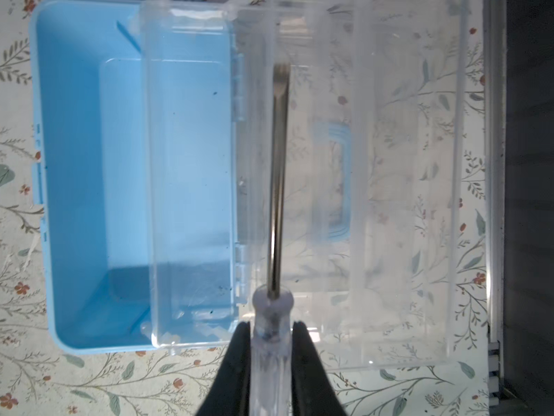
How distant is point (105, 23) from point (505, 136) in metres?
0.495

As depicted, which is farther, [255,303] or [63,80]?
[63,80]

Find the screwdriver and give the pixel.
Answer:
(278,172)

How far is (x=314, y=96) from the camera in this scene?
265mm

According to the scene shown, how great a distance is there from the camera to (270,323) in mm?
85

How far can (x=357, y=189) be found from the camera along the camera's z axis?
0.914ft

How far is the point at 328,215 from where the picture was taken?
0.278 meters

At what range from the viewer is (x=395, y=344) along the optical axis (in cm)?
29.8

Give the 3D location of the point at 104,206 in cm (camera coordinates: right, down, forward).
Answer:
(-18.8, -0.2, 24.9)

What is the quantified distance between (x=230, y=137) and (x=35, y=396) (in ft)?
1.162

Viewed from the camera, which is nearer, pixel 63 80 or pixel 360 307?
pixel 63 80

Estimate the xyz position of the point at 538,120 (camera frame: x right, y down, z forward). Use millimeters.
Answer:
(330, -103, 298)

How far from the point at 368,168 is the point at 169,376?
1.079ft

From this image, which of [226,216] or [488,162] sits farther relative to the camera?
[488,162]

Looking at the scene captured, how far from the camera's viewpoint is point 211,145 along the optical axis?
25.7cm

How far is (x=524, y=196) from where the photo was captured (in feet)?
1.045

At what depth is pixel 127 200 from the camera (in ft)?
0.831

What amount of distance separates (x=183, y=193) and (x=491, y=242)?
39.4 centimetres
